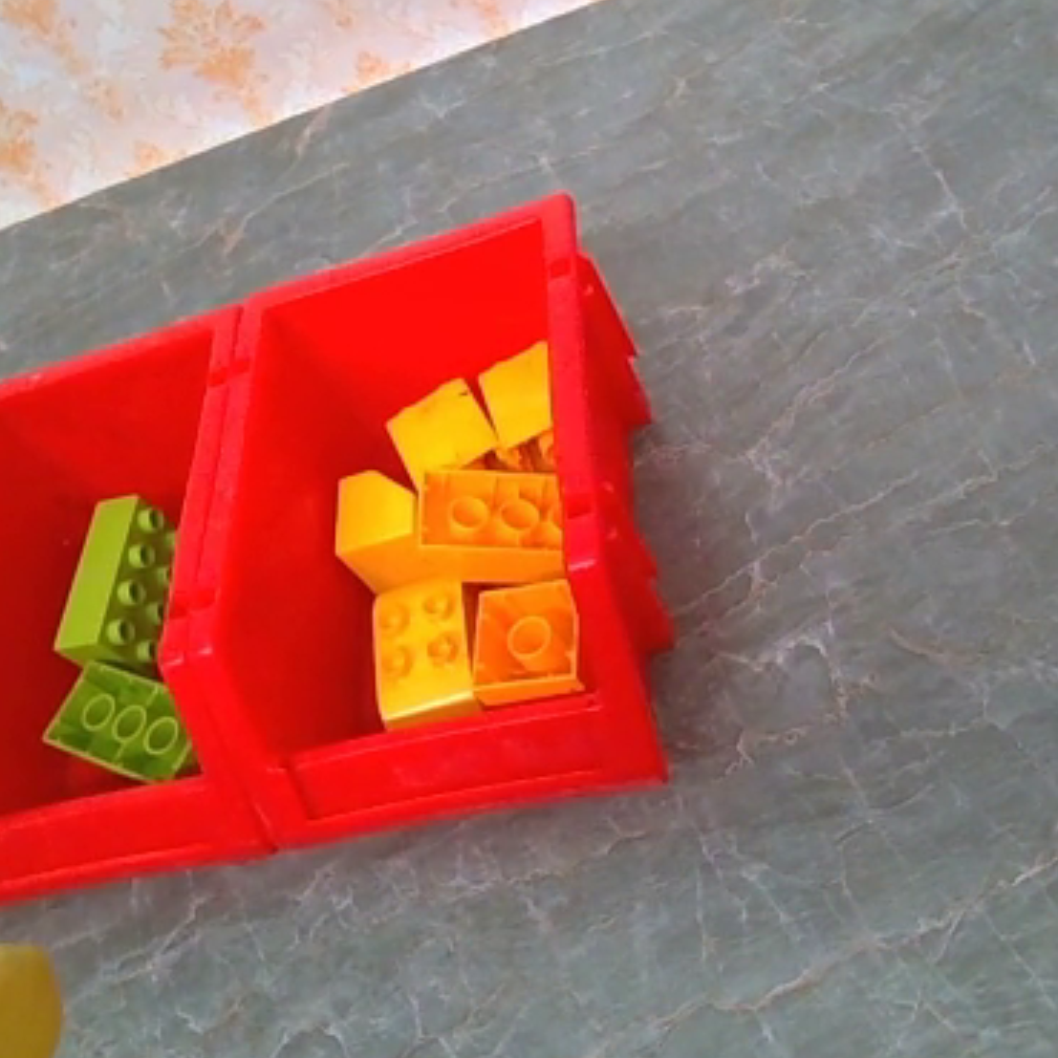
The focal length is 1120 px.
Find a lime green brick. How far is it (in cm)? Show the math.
Location: (116, 721)
Edges: (109, 769), (147, 679)
Size in the image = √((147 − 109)² + (769 − 679)²) = 98 px
Real size ≈ 3.2 cm
Distance = focal length × real size ÷ size in the image = 1120 × 3.2 ÷ 98 = 36.6 cm
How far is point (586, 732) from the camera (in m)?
0.300
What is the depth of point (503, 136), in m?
0.514
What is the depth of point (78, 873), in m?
0.343
